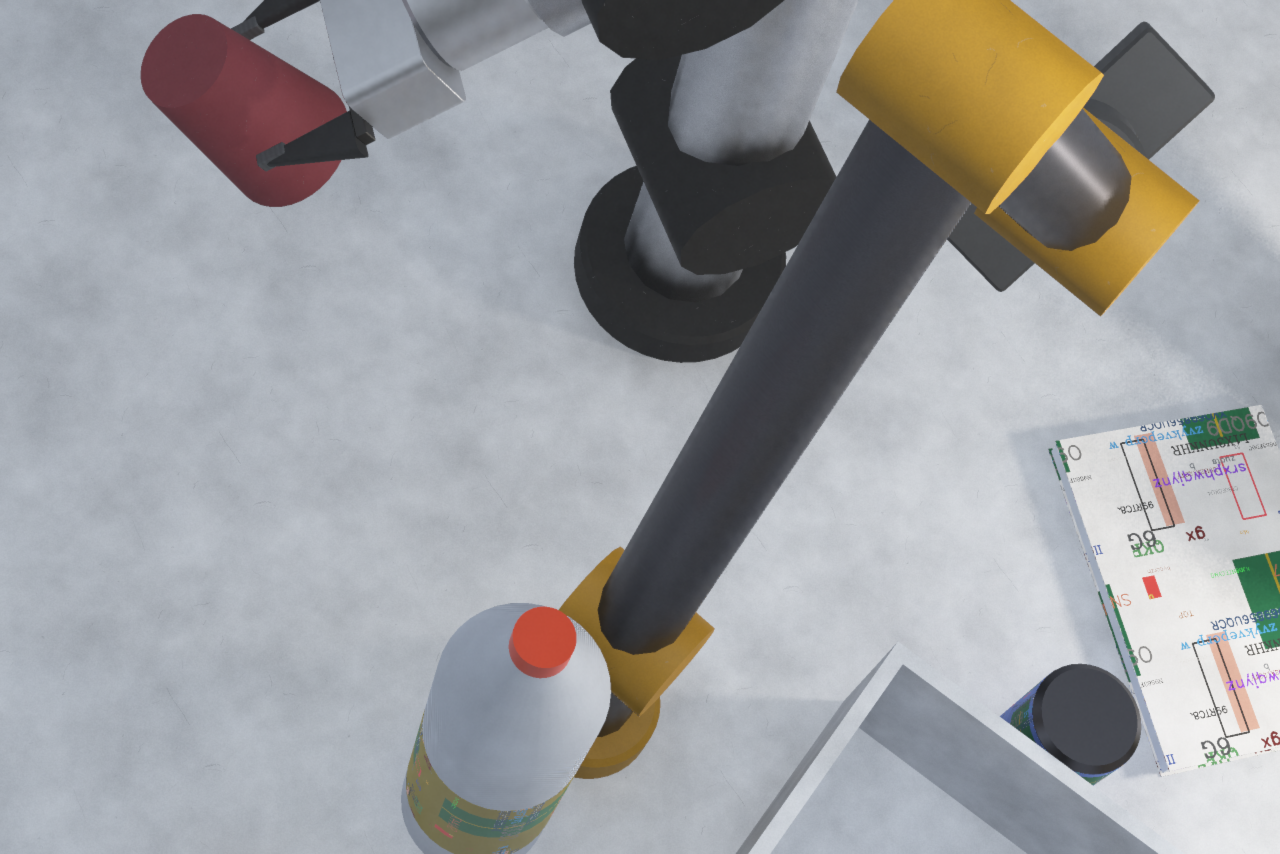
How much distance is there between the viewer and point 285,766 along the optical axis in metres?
1.251

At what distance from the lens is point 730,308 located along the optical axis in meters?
1.388

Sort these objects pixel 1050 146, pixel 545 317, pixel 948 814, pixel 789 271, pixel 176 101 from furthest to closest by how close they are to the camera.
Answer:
pixel 545 317 → pixel 948 814 → pixel 176 101 → pixel 789 271 → pixel 1050 146

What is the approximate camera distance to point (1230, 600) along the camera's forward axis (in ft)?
4.558

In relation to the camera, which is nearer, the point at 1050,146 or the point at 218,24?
the point at 1050,146

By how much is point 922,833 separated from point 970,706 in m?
0.126

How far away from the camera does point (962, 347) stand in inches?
57.02

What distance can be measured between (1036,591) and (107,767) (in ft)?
1.954

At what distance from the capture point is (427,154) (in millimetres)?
1436

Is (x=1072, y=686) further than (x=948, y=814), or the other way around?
(x=948, y=814)

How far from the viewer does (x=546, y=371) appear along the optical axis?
4.546 feet

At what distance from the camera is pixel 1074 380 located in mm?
1453

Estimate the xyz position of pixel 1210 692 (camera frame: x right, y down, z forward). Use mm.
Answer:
(366, 170, 1360)

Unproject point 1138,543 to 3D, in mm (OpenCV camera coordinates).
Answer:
(328, 77, 1394)

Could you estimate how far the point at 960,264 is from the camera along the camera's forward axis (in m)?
1.475

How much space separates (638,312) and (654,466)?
0.101 m

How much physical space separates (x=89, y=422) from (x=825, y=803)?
512mm
